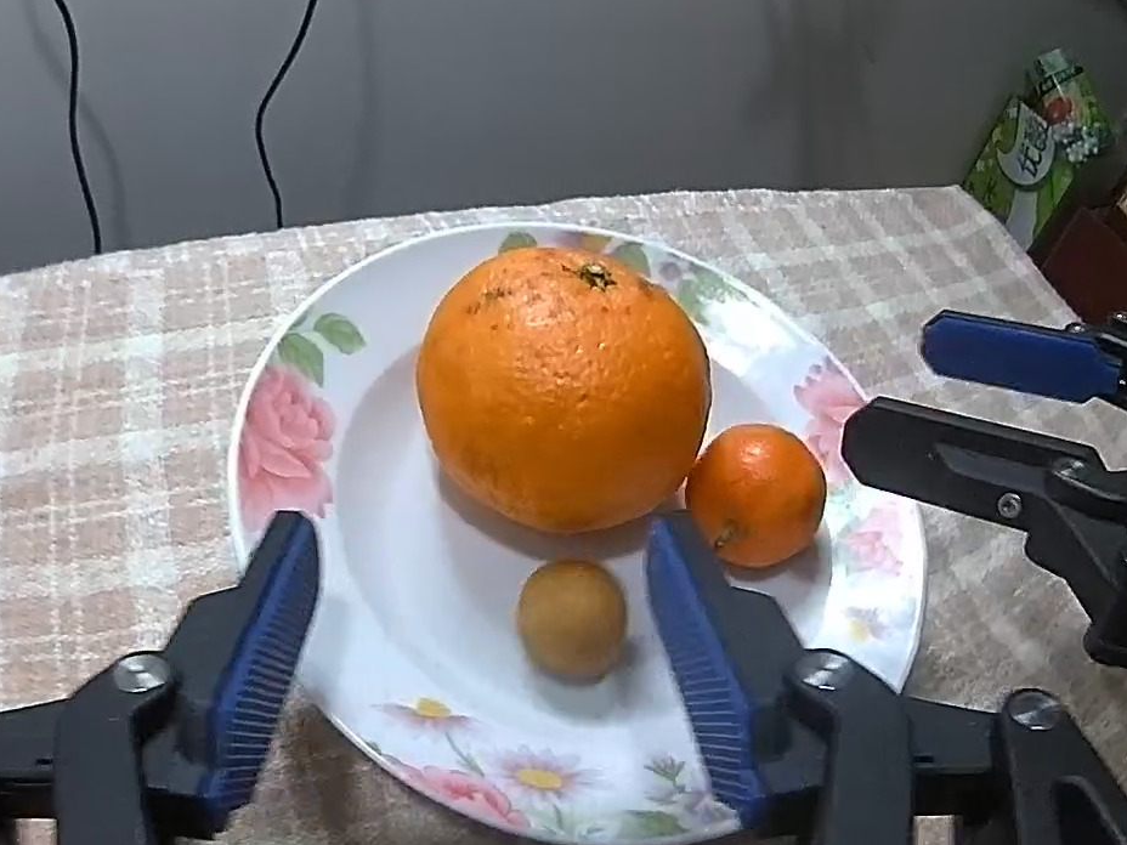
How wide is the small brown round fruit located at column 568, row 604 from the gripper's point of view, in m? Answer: I'd say 0.024 m.
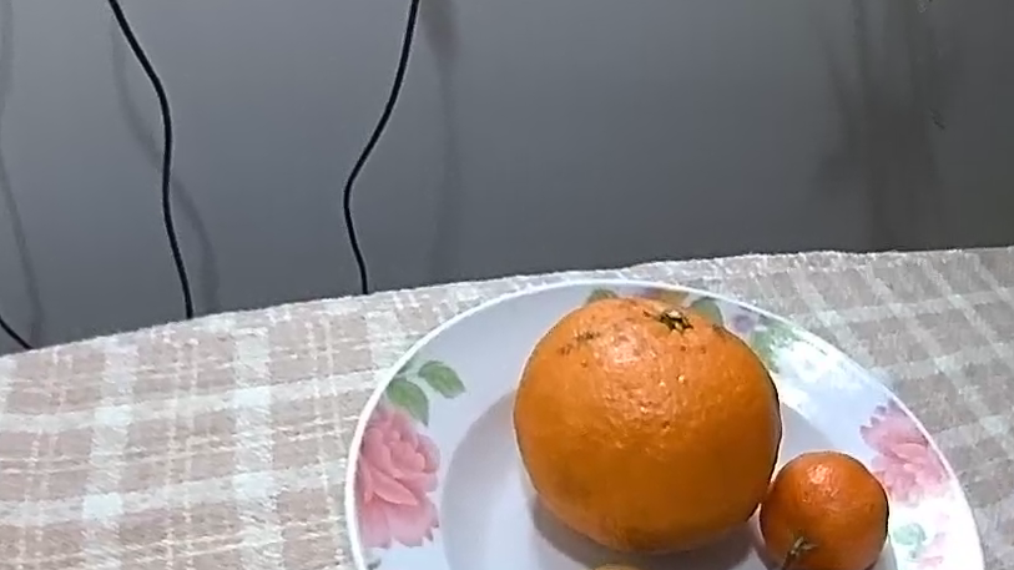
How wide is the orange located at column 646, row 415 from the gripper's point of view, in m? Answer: I'd say 0.071 m.
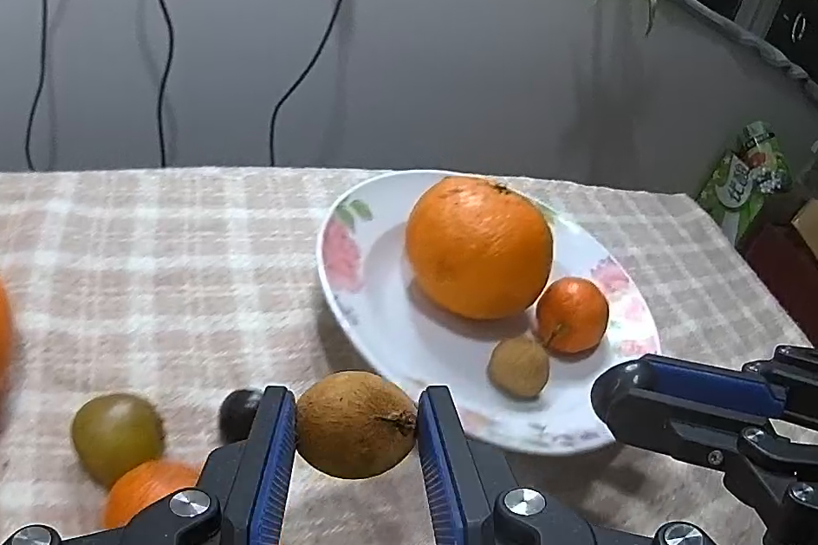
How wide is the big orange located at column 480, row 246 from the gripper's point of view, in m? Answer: I'd say 0.071 m.
